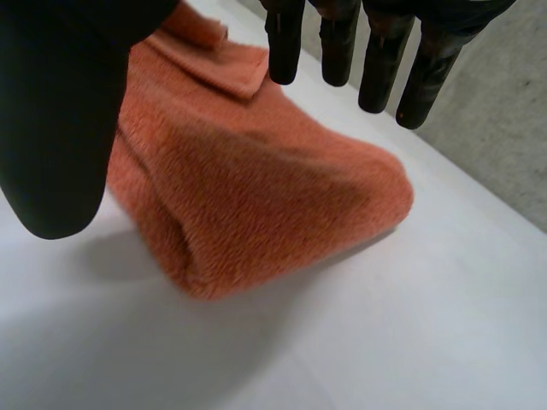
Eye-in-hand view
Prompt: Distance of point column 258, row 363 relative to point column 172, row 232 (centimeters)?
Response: About 6.4 cm.

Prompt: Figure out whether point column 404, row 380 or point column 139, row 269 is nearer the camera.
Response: Point column 139, row 269.

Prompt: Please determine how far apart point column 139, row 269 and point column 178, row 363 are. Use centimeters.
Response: About 4.0 cm.

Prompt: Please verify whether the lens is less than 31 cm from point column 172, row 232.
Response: Yes.

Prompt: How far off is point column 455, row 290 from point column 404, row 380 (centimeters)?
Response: About 10.8 cm.

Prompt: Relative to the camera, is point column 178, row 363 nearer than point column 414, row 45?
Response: Yes.

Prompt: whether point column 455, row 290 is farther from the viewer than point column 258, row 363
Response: Yes.

